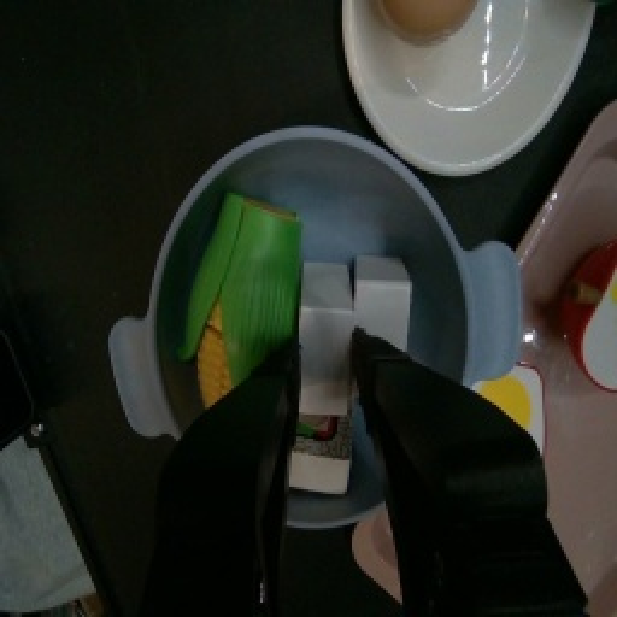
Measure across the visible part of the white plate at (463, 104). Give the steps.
True span ≈ 8.9 cm
Edge pixels: (355, 87), (567, 87)
Span in pixels = 567 - 355 = 212 px
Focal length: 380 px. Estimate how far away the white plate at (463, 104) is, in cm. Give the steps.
Depth = focal length * true span / span in pixels = 380 * 8.9 / 212 = 16.0 cm
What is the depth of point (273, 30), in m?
0.174
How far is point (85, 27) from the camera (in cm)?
18.4
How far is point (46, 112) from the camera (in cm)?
19.4
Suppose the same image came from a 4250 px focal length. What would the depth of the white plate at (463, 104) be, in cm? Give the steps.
Depth = focal length * true span / span in pixels = 4250 * 8.9 / 212 = 178.4 cm
